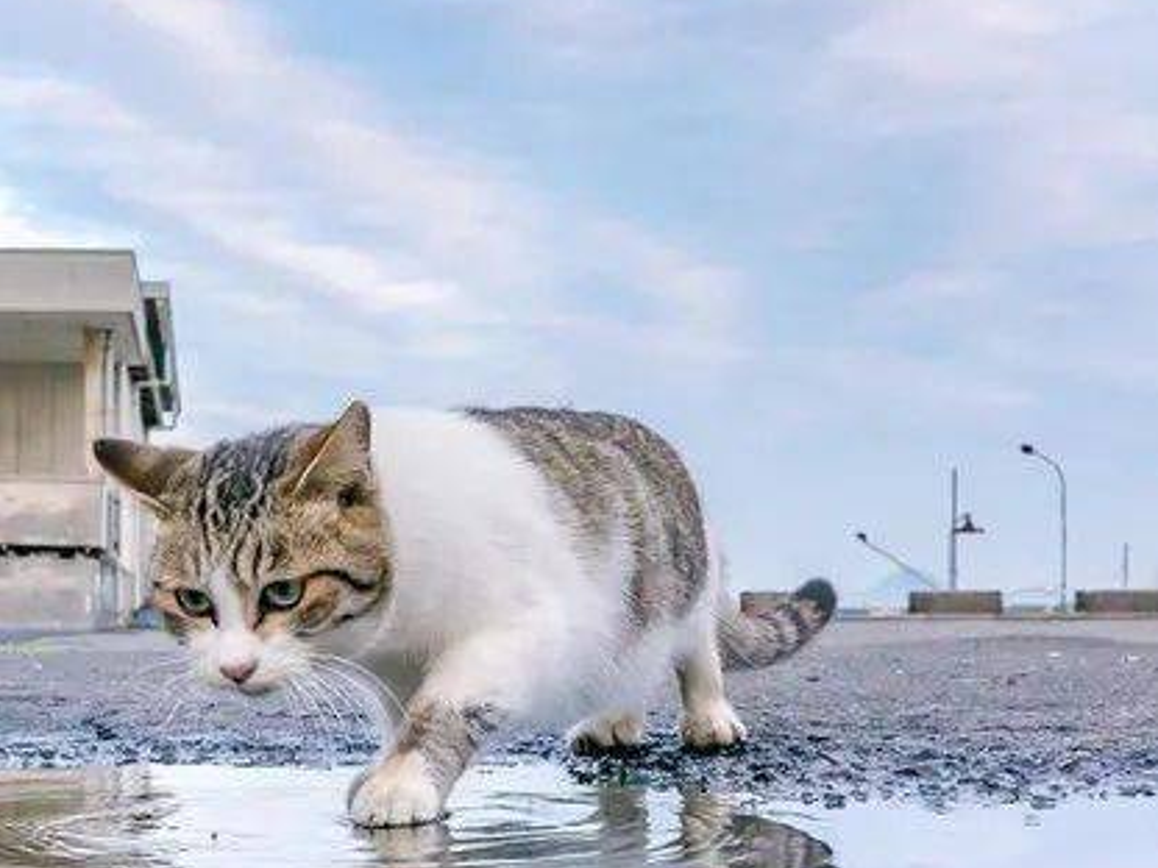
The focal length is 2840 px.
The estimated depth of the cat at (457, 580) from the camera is 1.4 metres.
